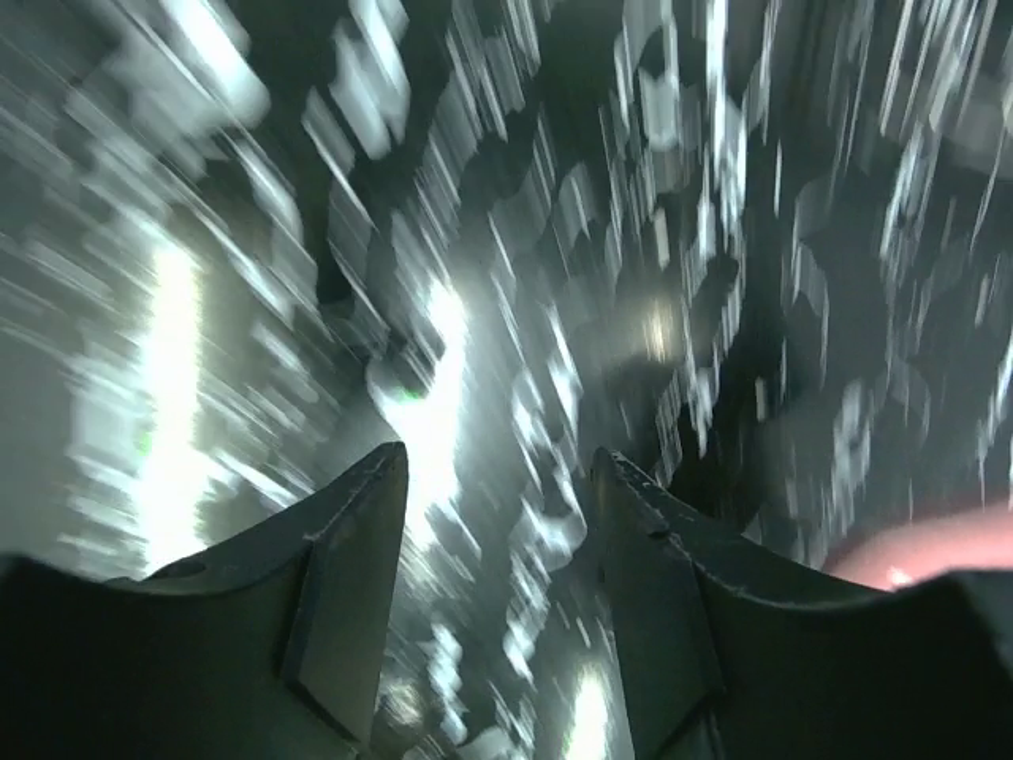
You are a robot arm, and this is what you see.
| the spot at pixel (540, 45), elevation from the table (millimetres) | 0 |
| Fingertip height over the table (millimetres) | 92 |
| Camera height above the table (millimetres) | 227 |
